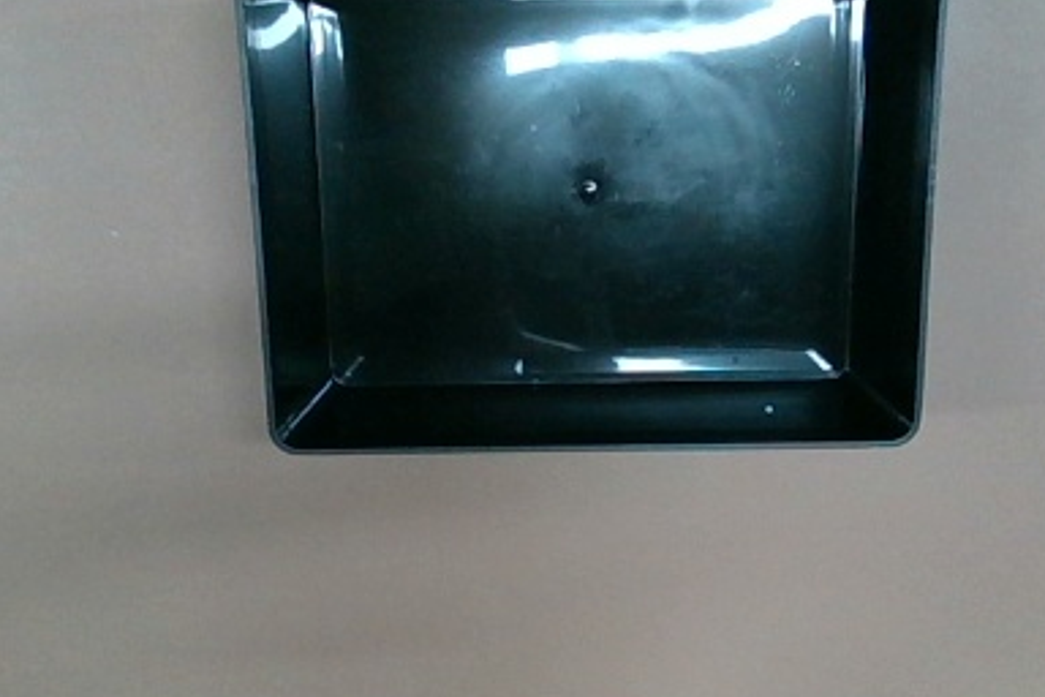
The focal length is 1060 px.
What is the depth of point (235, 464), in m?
0.632
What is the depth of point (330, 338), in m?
0.614
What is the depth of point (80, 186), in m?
0.596
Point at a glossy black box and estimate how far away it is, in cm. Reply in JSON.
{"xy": [594, 186], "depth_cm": 59.2}
